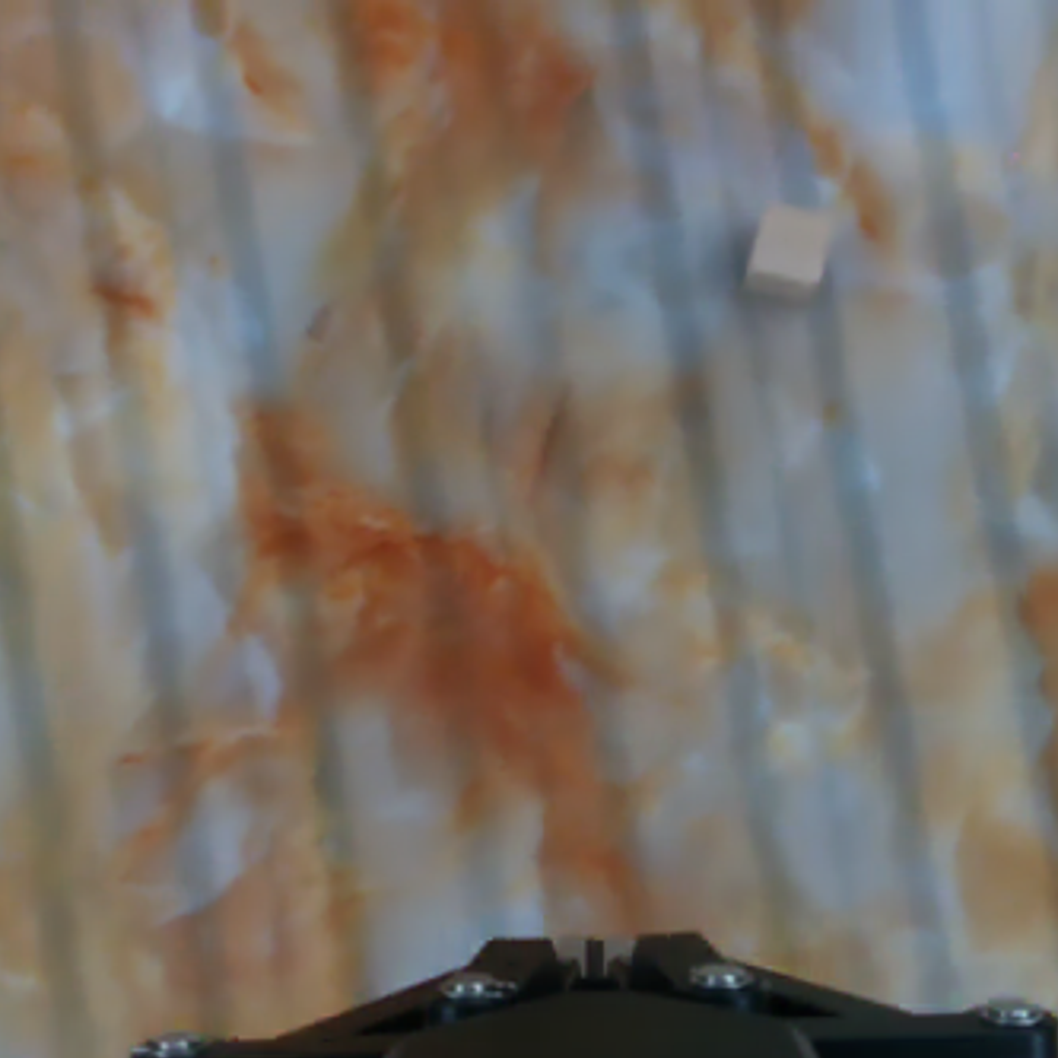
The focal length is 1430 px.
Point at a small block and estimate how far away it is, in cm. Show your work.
Location: (789, 255)
Opposite edges: (781, 297), (797, 206)
Span in pixels = √((797 - 781)² + (297 - 206)²) = 92 px
Physical span ≈ 2.5 cm
Depth = focal length × physical span / span in pixels = 1430 × 2.5 / 92 = 38.9 cm
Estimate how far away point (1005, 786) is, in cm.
40.5
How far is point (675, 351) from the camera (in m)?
0.412
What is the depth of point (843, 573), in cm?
40.8
